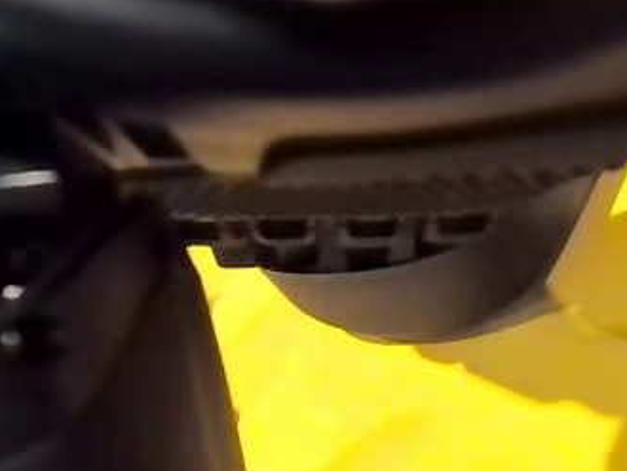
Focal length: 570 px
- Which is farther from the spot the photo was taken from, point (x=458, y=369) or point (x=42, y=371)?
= point (x=458, y=369)
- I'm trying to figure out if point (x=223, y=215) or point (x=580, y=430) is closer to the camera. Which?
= point (x=223, y=215)
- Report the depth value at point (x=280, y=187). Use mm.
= 63
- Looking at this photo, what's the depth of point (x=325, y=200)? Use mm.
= 66
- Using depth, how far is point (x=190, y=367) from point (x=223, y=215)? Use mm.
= 18
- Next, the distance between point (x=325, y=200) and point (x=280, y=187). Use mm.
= 6
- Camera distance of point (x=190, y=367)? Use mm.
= 63
